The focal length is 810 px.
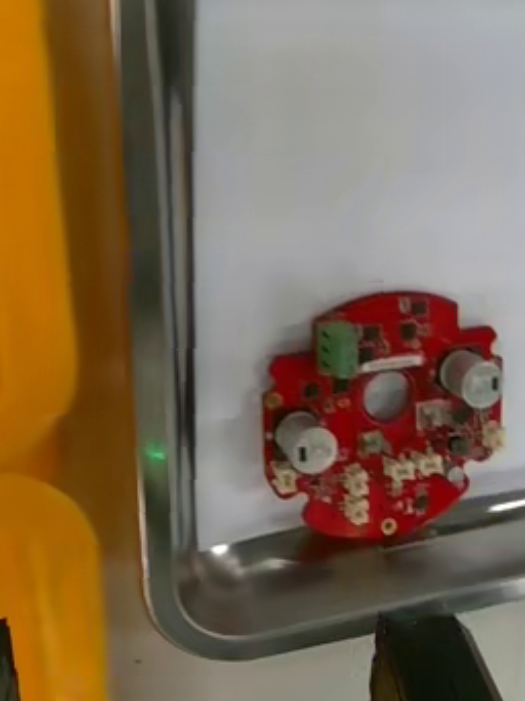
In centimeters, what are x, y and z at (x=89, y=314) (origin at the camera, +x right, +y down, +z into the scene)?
(-5.4, -1.1, 24.7)

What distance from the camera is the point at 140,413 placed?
0.233 meters

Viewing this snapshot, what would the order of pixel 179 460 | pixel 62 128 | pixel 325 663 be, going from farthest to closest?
1. pixel 325 663
2. pixel 179 460
3. pixel 62 128

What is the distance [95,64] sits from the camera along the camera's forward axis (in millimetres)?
217

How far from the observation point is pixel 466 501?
1.080ft

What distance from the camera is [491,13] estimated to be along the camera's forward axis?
247 mm

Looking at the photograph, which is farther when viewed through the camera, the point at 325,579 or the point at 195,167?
the point at 325,579

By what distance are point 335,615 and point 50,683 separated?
0.110m

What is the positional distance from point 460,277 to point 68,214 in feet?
0.449

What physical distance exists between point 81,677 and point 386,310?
0.481 ft

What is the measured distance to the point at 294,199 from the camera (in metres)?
0.252

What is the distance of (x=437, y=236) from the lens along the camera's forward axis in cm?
27.5

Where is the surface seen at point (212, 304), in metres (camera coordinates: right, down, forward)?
(-0.016, -0.015, 0.258)

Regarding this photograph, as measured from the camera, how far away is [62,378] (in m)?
0.181

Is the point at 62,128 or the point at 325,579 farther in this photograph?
the point at 325,579

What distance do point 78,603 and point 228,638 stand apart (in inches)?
3.39

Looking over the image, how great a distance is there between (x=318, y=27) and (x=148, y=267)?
88 mm

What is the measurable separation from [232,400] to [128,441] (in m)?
0.037

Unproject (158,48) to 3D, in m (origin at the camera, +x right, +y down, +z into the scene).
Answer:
(-0.028, -0.083, 0.214)

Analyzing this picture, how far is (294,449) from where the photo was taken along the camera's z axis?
0.862ft

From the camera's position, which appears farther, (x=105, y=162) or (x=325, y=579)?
(x=325, y=579)

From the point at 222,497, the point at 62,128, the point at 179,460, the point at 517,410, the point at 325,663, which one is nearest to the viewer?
the point at 62,128

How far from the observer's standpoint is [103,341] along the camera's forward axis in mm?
253
